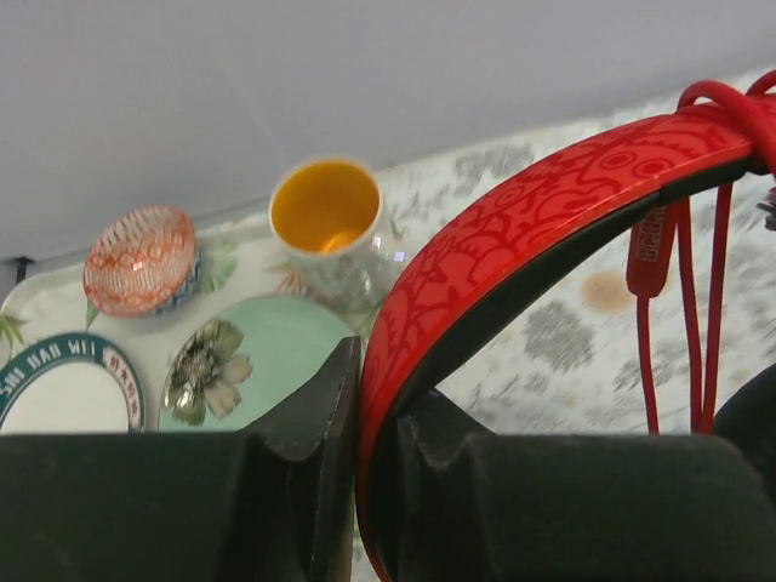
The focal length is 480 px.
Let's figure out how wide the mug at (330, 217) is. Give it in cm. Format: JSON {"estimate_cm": 8.0}
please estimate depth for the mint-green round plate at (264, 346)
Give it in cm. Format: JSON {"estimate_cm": 43.7}
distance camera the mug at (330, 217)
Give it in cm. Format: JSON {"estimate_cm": 40.3}
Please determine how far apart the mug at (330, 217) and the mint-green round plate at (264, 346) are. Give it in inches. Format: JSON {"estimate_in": 5.3}
